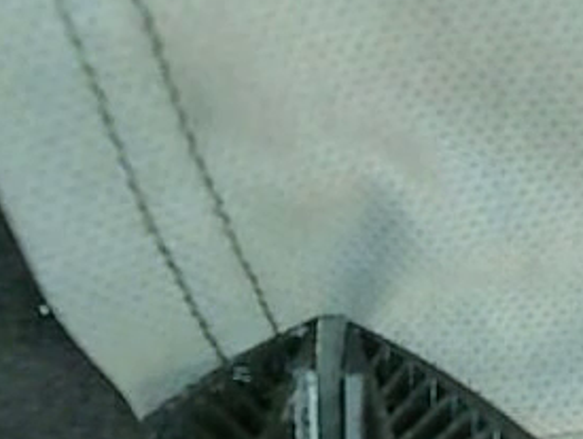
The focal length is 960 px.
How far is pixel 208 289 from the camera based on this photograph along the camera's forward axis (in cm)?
15.0

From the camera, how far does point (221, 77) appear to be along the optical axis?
142 millimetres

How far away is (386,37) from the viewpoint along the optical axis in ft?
0.47

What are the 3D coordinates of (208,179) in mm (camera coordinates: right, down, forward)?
(-12, -6, 147)

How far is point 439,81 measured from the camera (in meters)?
0.15

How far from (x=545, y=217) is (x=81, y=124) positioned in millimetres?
73

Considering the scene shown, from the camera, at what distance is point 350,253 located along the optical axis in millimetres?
151

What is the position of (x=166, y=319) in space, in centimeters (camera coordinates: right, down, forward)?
(-1.9, 1.5, 15.1)

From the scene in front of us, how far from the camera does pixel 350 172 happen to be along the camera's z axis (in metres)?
0.15

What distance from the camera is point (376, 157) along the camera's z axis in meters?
0.15

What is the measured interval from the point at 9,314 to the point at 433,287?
0.206 feet

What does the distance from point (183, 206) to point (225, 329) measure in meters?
0.02

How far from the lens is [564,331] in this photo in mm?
157

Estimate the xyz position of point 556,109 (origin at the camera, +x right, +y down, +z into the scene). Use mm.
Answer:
(42, -18, 147)

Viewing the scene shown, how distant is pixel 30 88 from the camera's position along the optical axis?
0.14 metres

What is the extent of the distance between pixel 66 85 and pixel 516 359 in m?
0.08
